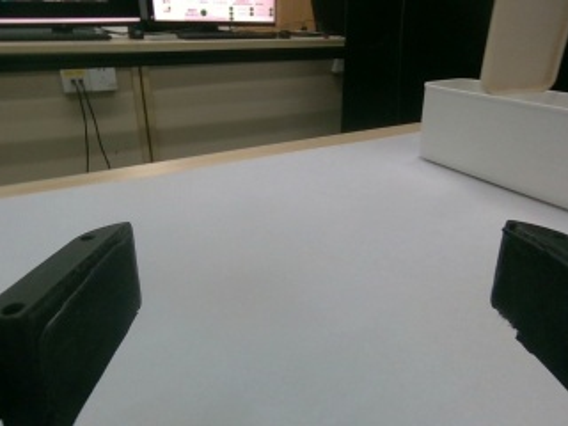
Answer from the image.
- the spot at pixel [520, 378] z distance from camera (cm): 21
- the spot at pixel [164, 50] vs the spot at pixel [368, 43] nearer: spot at pixel [164, 50]
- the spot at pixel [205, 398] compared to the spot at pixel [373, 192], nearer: spot at pixel [205, 398]
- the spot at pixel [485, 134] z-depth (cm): 42
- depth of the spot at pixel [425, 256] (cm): 31
